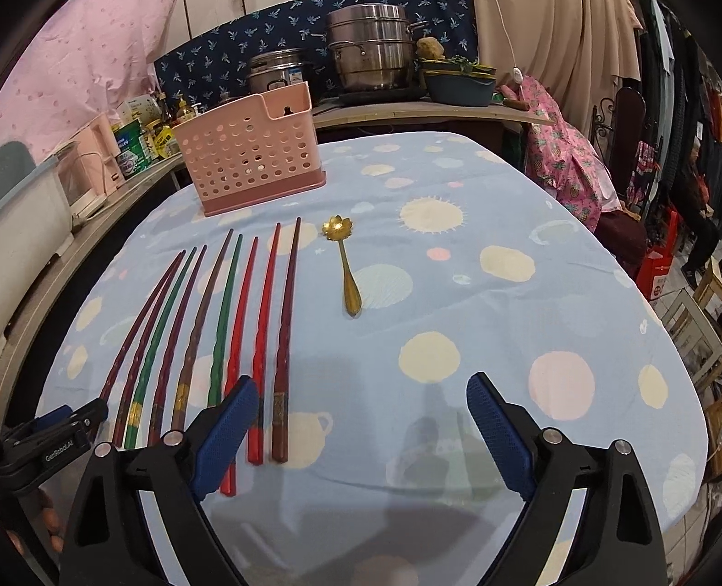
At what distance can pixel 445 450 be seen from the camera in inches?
4.68

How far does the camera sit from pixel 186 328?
0.206 metres

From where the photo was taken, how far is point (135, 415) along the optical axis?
14.7 centimetres

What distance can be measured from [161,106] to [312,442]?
1.364 metres

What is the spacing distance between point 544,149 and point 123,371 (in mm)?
1095

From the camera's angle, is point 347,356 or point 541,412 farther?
point 347,356

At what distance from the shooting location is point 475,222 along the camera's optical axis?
25.0cm

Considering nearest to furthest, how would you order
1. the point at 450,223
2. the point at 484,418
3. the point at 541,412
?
the point at 484,418 → the point at 541,412 → the point at 450,223

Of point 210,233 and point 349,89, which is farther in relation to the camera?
point 349,89

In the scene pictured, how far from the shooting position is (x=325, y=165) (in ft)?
1.371

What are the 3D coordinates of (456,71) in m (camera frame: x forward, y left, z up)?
(0.580, -0.263, 0.624)

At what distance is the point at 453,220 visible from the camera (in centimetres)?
25.5

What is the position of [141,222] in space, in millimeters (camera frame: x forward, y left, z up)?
(442, 451, 149)

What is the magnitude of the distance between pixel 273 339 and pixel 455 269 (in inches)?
5.58

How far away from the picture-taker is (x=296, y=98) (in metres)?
0.317

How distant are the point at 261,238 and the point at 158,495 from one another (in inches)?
10.59

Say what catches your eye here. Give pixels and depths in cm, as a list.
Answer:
- gold flower spoon [346, 270]: 22.3 cm
- pink perforated holder [252, 151]: 30.9 cm

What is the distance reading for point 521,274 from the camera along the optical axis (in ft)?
0.637
